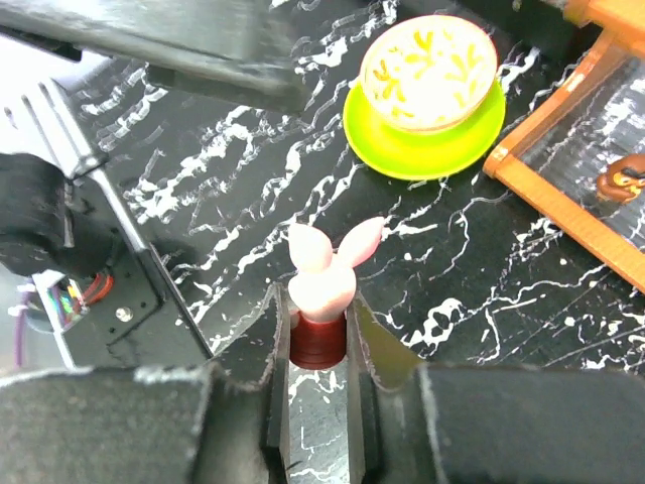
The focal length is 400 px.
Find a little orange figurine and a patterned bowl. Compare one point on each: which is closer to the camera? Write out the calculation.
Little orange figurine: pixel (619, 186), depth: about 28.1 cm
Patterned bowl: pixel (428, 71), depth: about 38.1 cm
Compare the depths: 28.1 < 38.1
Answer: little orange figurine
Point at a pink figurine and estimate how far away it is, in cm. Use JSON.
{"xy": [324, 284], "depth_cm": 11.3}
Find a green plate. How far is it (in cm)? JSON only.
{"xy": [397, 153], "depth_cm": 38.2}
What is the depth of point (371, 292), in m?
0.350
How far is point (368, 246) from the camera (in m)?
0.110
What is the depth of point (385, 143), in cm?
38.8
